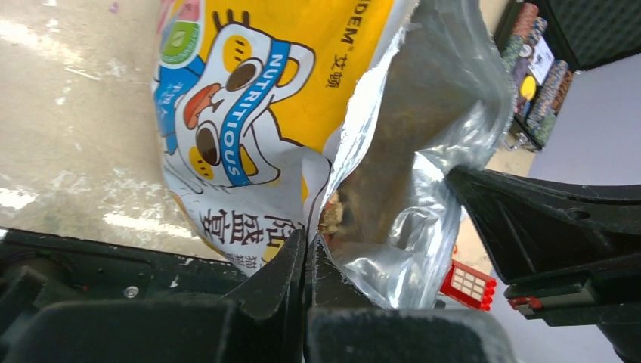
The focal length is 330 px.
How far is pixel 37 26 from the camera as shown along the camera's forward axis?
11.17 inches

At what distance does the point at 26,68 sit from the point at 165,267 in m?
0.24

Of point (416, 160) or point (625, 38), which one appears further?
point (625, 38)

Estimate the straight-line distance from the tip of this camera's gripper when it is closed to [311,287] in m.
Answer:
0.07

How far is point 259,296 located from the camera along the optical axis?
0.253 feet

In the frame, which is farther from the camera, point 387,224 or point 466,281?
point 466,281

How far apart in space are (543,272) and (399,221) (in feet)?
0.28

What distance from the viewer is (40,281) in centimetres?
23.1

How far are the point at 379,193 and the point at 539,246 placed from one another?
100 mm

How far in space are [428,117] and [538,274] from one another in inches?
4.58

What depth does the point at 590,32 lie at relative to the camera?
677 mm

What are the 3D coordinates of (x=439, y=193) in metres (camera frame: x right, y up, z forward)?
(0.078, -0.006, 0.223)

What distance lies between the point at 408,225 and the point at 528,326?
0.74 m

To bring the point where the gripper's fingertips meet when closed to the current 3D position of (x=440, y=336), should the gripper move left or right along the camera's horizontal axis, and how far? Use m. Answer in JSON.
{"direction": "right", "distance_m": 0.019}

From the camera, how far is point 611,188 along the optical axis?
178mm

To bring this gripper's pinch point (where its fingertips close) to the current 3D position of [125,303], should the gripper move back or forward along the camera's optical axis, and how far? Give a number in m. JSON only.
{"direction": "back", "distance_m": 0.115}

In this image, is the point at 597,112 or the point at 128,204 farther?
the point at 597,112

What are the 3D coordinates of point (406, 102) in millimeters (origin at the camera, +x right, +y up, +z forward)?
(55, 56, 223)

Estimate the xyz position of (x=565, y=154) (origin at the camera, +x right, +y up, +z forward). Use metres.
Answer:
(0.582, 0.072, 0.778)

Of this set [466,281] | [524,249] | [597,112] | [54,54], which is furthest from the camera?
[597,112]

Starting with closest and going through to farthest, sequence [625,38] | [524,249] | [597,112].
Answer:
[524,249] → [625,38] → [597,112]

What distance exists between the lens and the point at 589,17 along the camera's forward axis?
64.9 centimetres

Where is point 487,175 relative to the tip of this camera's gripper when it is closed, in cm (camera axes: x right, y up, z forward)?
(11.3, 3.0, 6.0)

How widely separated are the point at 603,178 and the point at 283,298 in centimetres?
88.8

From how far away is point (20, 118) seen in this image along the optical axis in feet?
0.95

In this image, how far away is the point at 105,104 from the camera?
321mm

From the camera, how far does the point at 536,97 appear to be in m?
0.72
